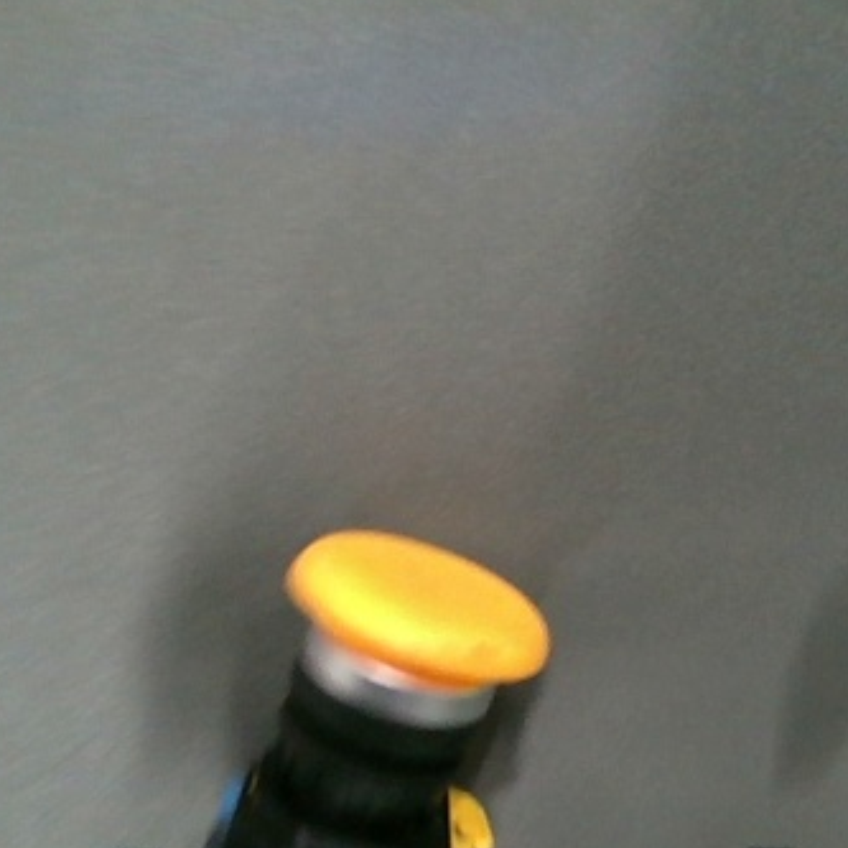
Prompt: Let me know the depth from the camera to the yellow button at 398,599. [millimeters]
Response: 140 mm

